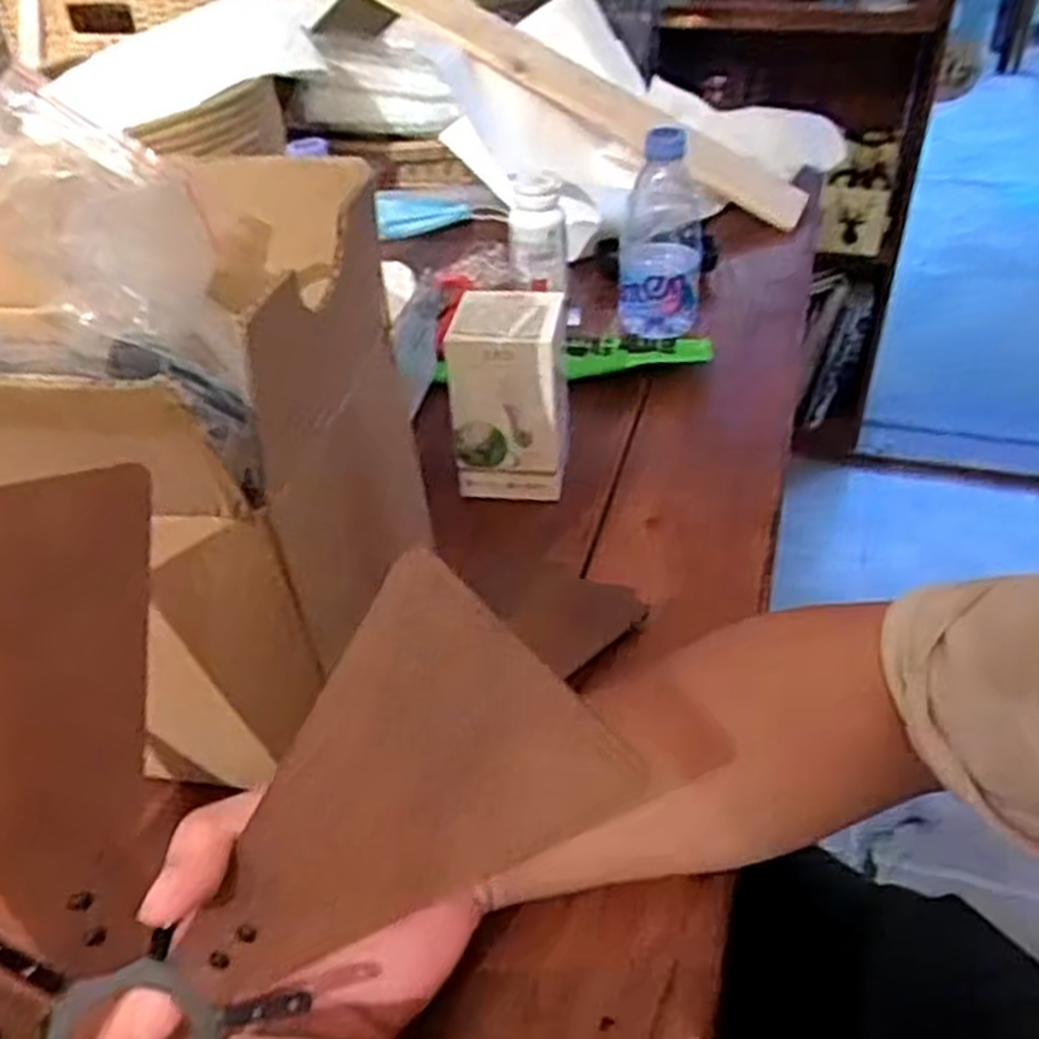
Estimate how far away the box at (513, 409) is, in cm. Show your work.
Edges: (503, 290), (509, 500)
True size: about 13.6 cm
Size in the image = sqrt((509 - 503)^2 + (500 - 290)^2) = 210 px
Focal length: about 950 px
Depth = focal length * true size / size in the image = 950 * 13.6 / 210 = 61.5 cm
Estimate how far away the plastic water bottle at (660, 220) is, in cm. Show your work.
Edges: (661, 126), (660, 342)
True size: about 17.0 cm
Size in the image = sqrt((661 - 660)^2 + (342 - 126)^2) = 216 px
Depth = focal length * true size / size in the image = 950 * 17.0 / 216 = 74.8 cm
